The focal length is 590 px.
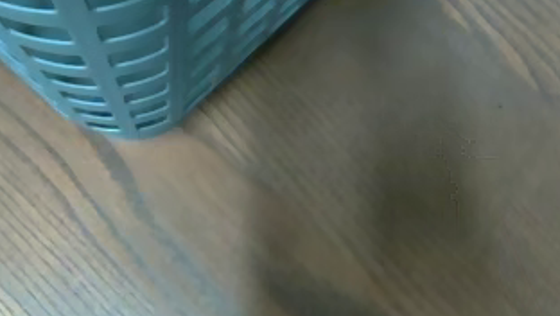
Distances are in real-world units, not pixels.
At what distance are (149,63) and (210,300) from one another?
0.154 m

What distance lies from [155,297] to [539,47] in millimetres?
304

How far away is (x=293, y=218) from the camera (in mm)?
346

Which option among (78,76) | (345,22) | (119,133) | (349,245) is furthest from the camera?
(345,22)

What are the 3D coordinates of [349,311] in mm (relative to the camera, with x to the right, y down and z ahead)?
(40, 88, 332)

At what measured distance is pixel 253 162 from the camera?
1.163 feet

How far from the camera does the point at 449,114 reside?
381mm

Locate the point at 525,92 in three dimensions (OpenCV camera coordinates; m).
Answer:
(0.164, -0.044, 0.393)

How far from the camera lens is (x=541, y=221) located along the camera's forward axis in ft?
1.197

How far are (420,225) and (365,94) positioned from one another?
90mm

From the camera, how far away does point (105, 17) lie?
0.585 feet

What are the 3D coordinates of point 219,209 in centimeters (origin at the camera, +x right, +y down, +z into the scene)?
(-3.6, 3.0, 34.3)

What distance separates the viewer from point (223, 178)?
1.145 feet

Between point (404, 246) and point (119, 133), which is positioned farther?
point (404, 246)

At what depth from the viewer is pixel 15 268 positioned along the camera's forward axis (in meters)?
0.318

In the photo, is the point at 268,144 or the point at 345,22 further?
the point at 345,22

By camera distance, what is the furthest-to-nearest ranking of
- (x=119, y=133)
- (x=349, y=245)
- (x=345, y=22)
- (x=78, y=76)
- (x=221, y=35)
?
(x=345, y=22)
(x=349, y=245)
(x=119, y=133)
(x=221, y=35)
(x=78, y=76)

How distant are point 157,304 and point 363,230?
12.8 cm

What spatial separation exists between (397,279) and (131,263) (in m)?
0.154

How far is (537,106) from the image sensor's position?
1.282ft

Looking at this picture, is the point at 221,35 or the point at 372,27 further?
the point at 372,27

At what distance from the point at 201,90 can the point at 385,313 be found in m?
0.164

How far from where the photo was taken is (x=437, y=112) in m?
0.380
